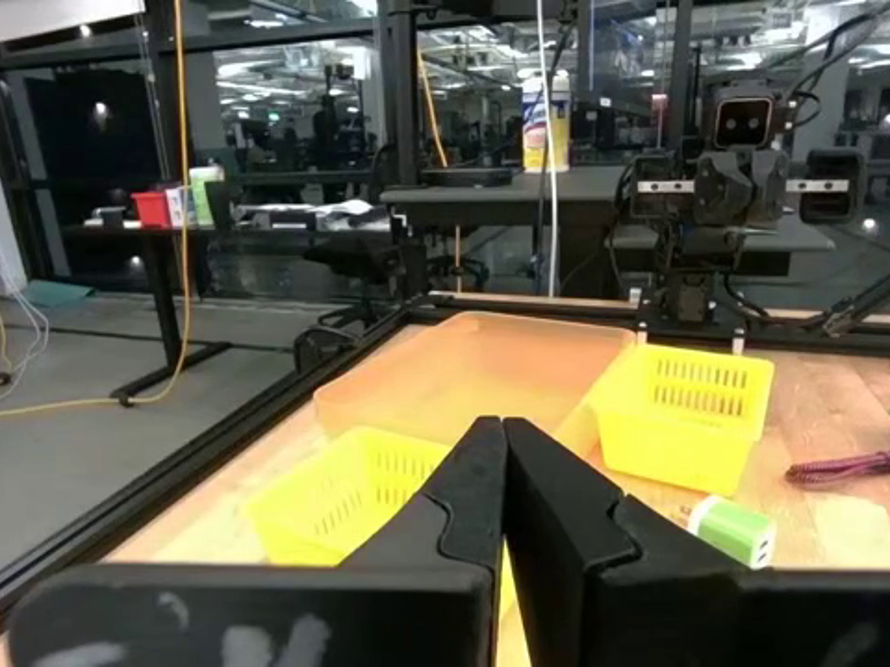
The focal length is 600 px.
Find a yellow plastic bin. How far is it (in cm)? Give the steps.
Pixel: (323, 508)
Opposite edges: (265, 550), (424, 441)
Size in pixels = sqrt((424 - 265)^2 + (550 - 441)^2) = 193 px
Actual size: about 11.4 cm
Depth = focal length * actual size / size in pixels = 600 * 11.4 / 193 = 35.4 cm
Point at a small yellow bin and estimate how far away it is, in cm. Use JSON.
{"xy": [677, 399], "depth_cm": 53.5}
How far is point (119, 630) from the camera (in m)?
0.04
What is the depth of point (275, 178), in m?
3.69
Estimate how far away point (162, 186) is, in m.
2.40
